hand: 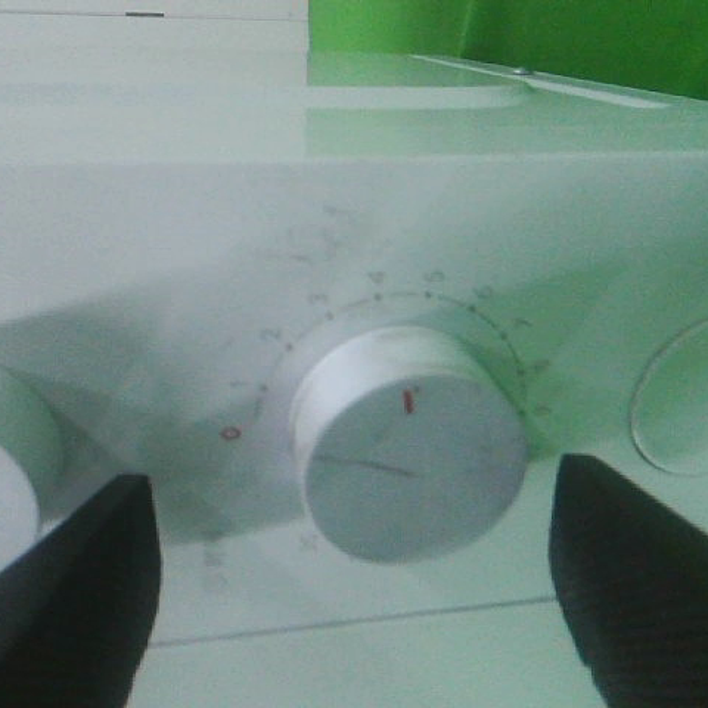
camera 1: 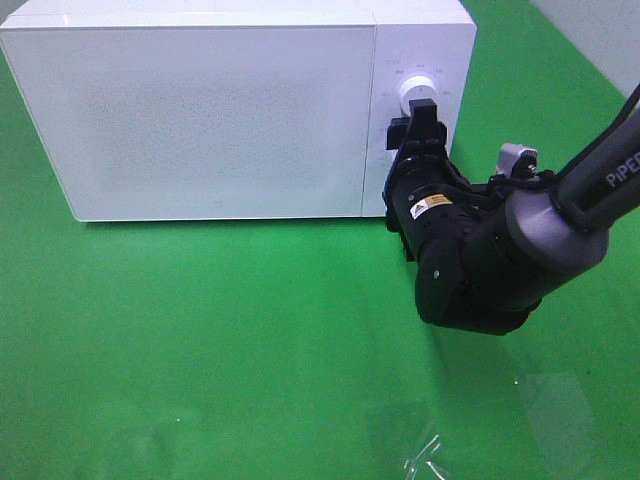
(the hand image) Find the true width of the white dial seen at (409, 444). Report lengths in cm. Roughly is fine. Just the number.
4
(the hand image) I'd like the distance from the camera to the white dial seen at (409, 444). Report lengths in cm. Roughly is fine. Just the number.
11
